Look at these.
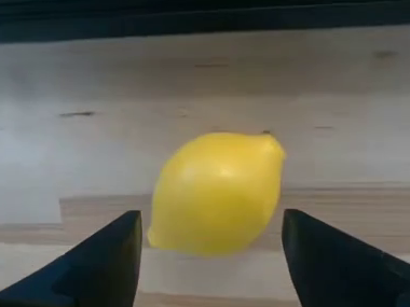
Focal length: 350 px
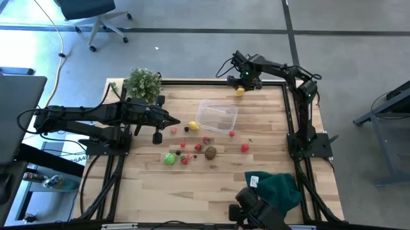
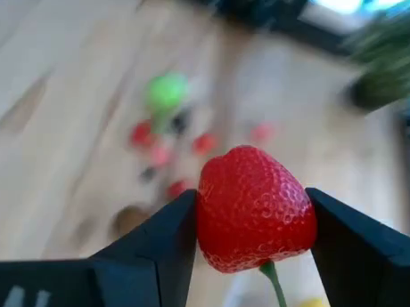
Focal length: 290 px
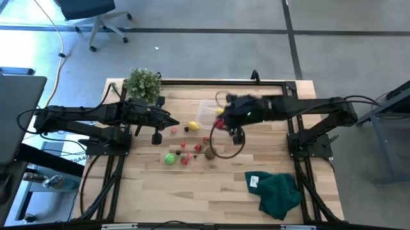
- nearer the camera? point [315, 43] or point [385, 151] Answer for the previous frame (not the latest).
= point [385, 151]
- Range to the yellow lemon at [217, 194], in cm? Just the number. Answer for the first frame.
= 13.3
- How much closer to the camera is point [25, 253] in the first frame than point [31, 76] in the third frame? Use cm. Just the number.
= 24.0
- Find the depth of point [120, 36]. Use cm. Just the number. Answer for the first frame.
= 14.9
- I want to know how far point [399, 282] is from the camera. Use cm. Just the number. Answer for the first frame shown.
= 6.5
